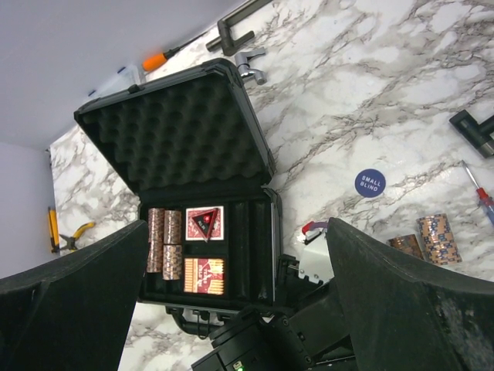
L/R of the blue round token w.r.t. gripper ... Right.
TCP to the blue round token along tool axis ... 249 mm.
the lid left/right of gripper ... Left.
